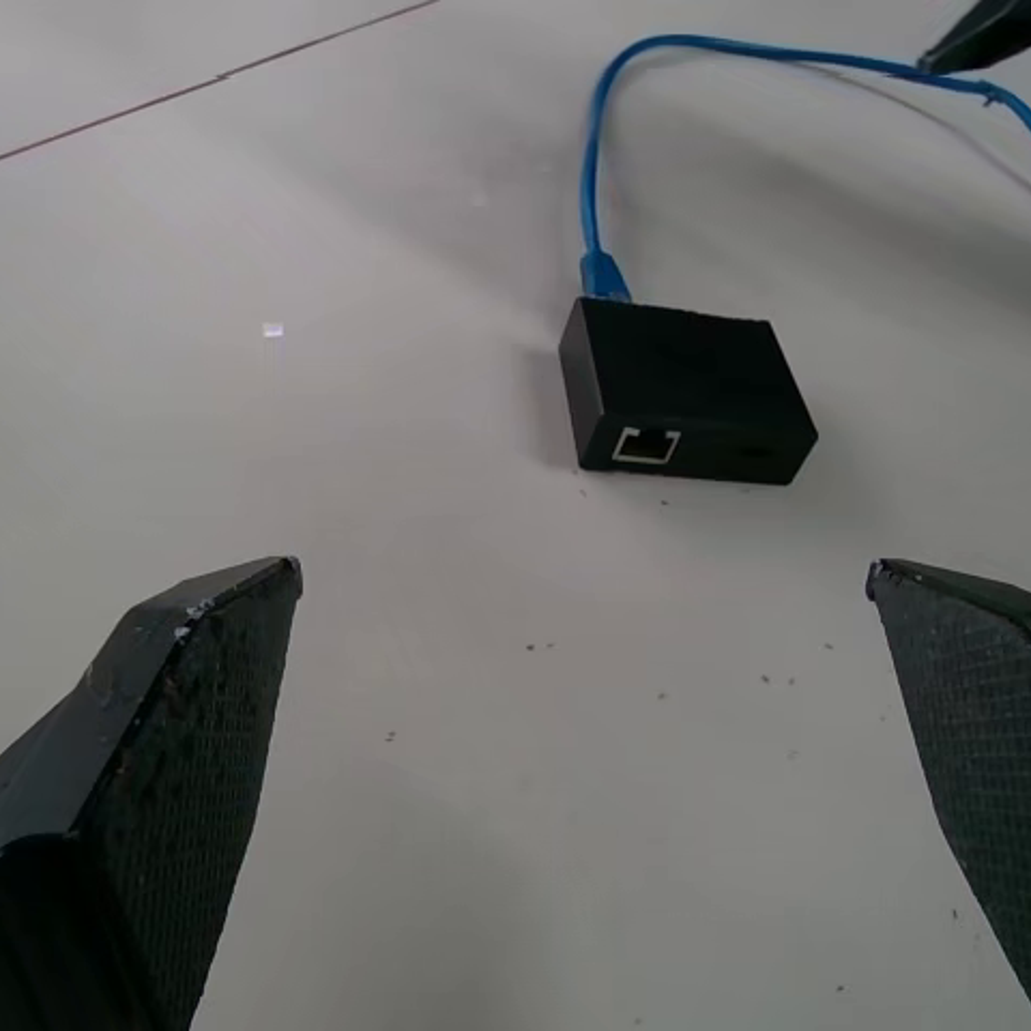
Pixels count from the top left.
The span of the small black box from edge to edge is 53 millimetres.
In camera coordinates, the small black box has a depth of 180 millimetres.
